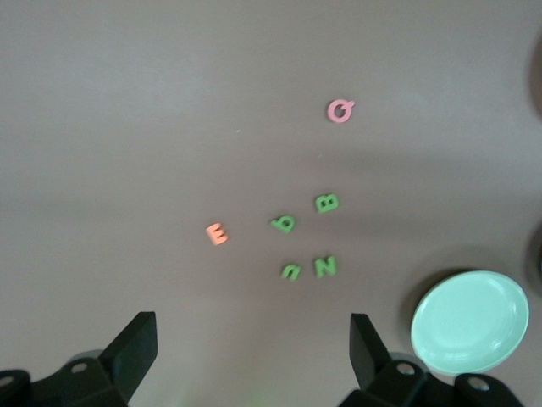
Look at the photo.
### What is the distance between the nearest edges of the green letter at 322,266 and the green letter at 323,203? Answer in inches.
3

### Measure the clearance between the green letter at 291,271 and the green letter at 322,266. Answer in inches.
1

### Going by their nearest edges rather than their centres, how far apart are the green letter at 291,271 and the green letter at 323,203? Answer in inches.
4

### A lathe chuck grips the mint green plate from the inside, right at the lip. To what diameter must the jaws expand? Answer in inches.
7

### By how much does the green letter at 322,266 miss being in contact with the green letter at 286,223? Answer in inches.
3

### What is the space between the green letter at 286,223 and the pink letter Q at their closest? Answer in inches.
6

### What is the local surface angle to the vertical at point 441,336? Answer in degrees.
88

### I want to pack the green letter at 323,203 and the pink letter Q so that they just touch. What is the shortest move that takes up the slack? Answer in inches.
4

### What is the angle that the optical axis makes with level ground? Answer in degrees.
75

